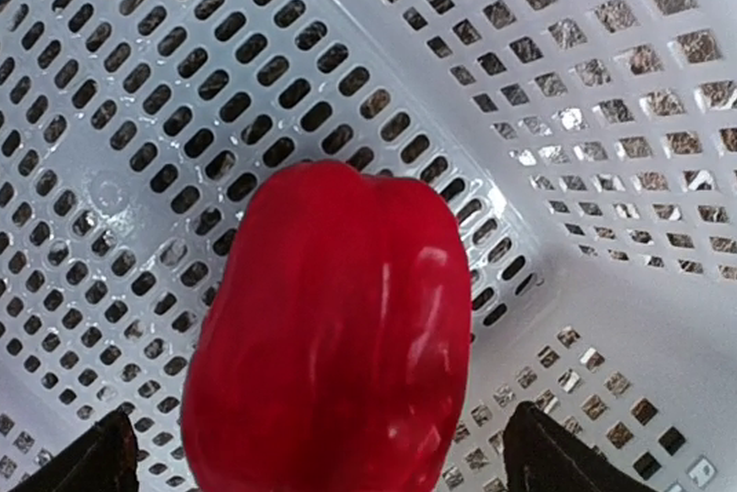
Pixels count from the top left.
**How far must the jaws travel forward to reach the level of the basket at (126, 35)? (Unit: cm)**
That'd be 7.9 centimetres.

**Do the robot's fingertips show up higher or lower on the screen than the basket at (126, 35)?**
The robot's fingertips are lower in the picture.

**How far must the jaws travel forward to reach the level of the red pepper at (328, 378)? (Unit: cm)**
That'd be 0.6 centimetres.

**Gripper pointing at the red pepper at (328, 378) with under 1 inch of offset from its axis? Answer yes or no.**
yes

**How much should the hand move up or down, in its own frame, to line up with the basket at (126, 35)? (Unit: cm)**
It's 7.6 centimetres up in the gripper's frame.

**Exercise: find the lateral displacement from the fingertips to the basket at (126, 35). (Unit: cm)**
From here, 6.1 centimetres to the left.

